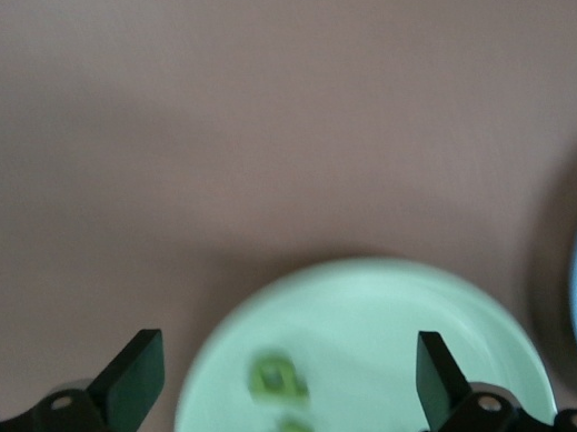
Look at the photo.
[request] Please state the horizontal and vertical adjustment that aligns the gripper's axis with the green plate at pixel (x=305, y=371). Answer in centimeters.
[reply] You'd move 0.4 cm to the right and 4.3 cm down.
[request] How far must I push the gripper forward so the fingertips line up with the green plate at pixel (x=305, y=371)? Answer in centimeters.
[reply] 7.0 cm or so.
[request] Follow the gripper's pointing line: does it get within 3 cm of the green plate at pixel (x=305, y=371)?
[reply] no
